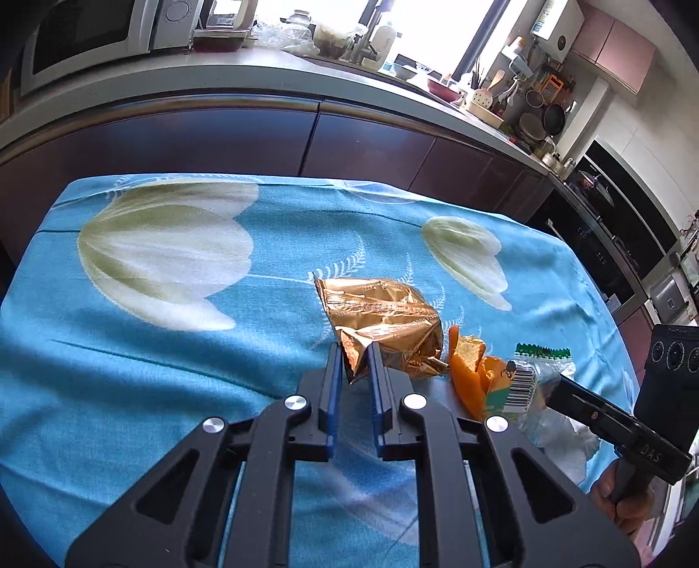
[request] Depth of pixel (x=402, y=182) from the viewer in mm? Digits only.
[reply] 670
[request] depth of the blue tablecloth at (x=175, y=350)
Use mm. Digits only.
[reply] 120
[request] From where this photo was taken, how far away is the gold foil wrapper at (x=379, y=323) in mm? Digits only.
[reply] 134
[request] How far does the camera sit from pixel (x=490, y=105) in mm? Digits only.
[reply] 1119
[request] How far does pixel (x=208, y=357) lie from the point of view of this shot in mm? Digits only.
[reply] 126
